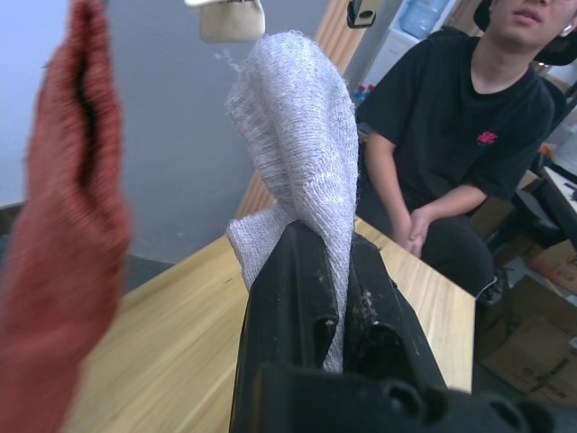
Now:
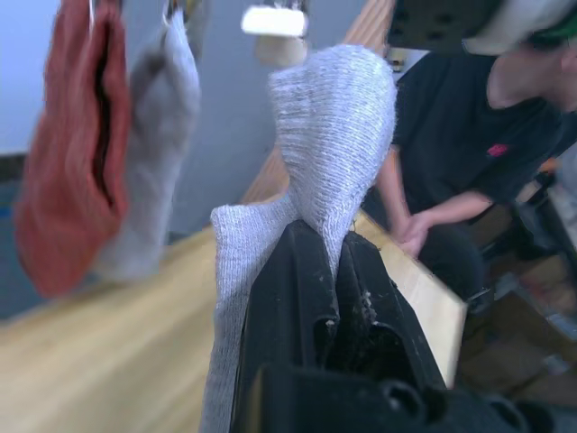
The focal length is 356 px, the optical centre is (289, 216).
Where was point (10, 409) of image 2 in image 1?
out of view
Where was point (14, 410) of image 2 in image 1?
out of view
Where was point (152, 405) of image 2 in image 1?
out of view
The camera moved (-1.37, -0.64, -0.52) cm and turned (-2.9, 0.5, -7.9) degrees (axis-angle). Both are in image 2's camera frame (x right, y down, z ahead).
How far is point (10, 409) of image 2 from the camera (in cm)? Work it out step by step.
Same point in image 1: out of view, so can't triangulate
Estimated depth ≈ 22.0 cm
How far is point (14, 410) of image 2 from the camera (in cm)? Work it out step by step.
Same point in image 1: out of view, so can't triangulate
Estimated depth ≈ 22.0 cm
